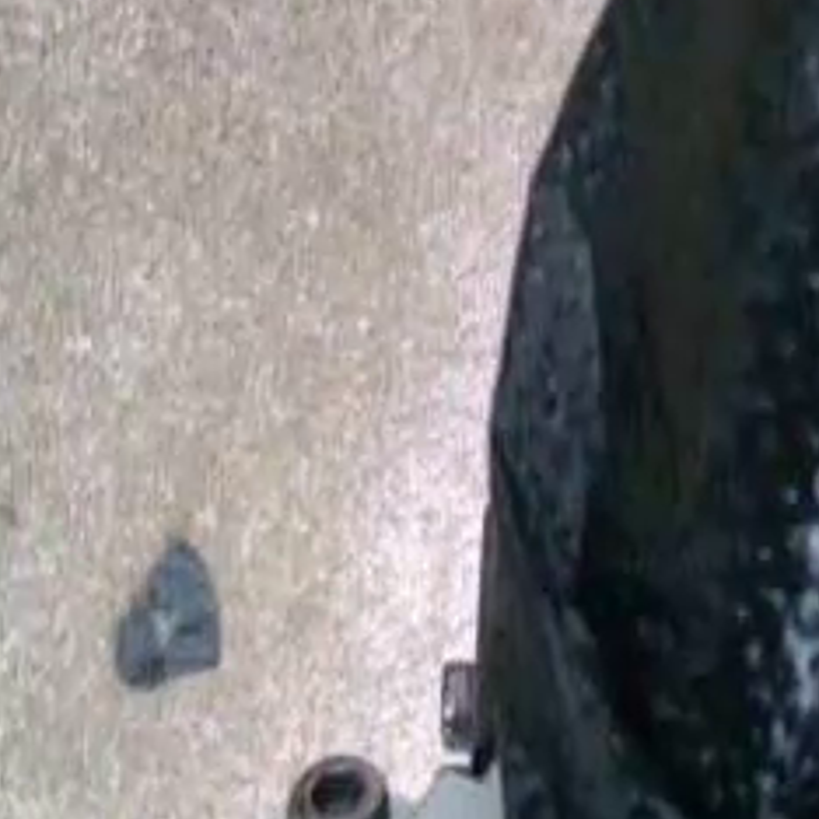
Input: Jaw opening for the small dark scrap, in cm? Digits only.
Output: 3.8
